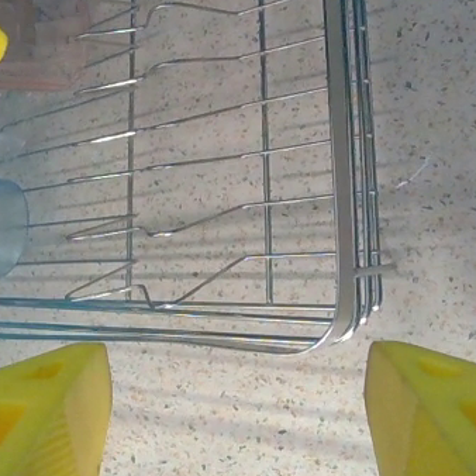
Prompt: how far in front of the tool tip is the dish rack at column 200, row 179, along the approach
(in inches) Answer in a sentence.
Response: The forward distance from the fingertips along the gripper's pointing direction to the dish rack at column 200, row 179 is 10.5 in.

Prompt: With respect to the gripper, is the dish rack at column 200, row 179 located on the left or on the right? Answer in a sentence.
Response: Compared with the jaws, the dish rack at column 200, row 179 is off to the left.

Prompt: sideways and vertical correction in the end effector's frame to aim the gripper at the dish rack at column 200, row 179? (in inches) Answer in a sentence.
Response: To line the gripper up with the dish rack at column 200, row 179 in its own frame, it should move 0.9 in to the left and 4.1 in down.

